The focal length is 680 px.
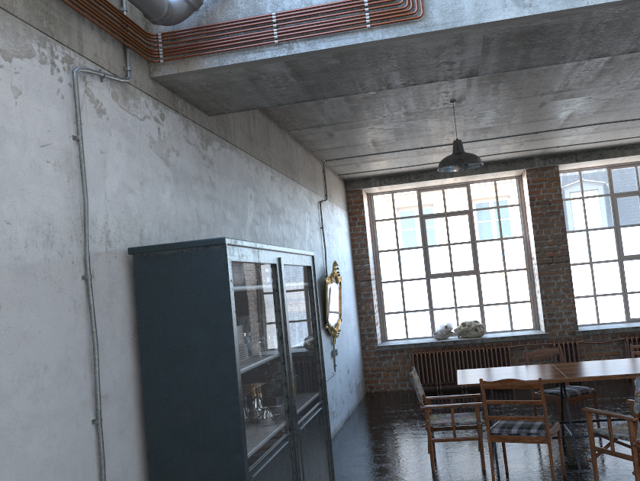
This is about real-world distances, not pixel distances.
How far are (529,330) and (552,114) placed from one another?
507 centimetres

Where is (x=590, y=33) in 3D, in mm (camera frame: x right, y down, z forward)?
(1719, -1319, 4314)

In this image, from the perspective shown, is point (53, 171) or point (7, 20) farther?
point (53, 171)

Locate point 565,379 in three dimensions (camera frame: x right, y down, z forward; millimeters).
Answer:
(2359, 1337, 6529)

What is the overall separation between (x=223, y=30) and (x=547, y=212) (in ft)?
29.2

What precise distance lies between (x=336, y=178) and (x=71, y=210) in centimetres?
851

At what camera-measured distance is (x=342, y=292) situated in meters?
10.9

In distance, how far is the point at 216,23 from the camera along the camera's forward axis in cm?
425

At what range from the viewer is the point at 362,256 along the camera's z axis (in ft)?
40.8

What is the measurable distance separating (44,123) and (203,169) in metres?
2.06

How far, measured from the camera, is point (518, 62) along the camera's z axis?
4.78 m

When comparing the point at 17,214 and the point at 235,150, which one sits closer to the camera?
the point at 17,214

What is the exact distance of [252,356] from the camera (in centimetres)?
400

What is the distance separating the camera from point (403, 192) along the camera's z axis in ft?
43.1

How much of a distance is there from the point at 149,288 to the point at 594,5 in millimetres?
2972

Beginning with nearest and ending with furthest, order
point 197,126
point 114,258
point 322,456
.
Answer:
point 114,258, point 197,126, point 322,456

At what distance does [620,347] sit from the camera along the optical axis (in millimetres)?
11507

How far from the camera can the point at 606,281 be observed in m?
12.3

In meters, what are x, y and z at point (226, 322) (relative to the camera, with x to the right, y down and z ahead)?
(-0.50, 0.44, 3.61)

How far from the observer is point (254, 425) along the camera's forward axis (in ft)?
12.8

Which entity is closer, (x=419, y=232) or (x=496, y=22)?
(x=496, y=22)

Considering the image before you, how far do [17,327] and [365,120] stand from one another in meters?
5.83

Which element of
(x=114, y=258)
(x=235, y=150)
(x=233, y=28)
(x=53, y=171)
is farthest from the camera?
(x=235, y=150)
